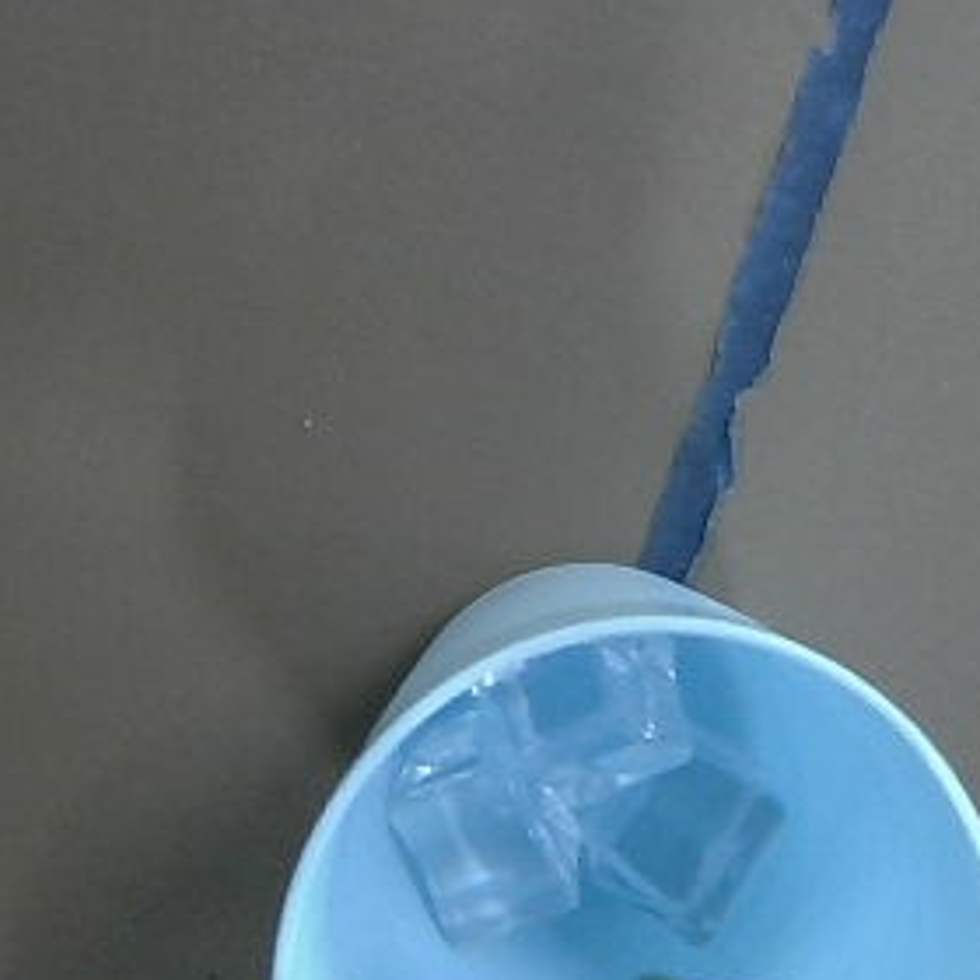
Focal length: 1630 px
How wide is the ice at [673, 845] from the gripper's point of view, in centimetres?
Maybe 2.1 centimetres.
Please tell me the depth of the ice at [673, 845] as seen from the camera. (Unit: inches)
Depth: 9.6 inches.
